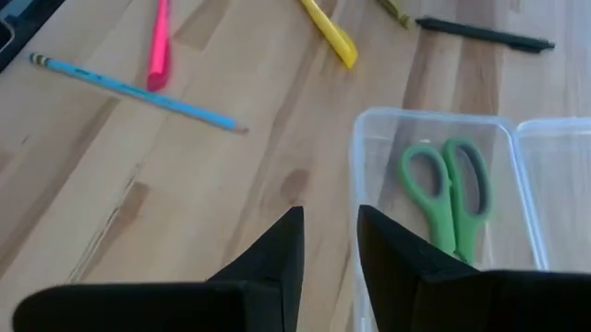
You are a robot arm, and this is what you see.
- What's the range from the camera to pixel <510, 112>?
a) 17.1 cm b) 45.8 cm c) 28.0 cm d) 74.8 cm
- c
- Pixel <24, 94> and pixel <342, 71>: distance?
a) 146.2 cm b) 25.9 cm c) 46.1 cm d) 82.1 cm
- b
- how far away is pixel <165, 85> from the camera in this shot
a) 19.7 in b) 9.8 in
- b
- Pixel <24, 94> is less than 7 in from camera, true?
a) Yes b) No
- b
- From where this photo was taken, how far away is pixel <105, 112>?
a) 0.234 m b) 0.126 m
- a
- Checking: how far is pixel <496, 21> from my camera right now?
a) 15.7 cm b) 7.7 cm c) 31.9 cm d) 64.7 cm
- c
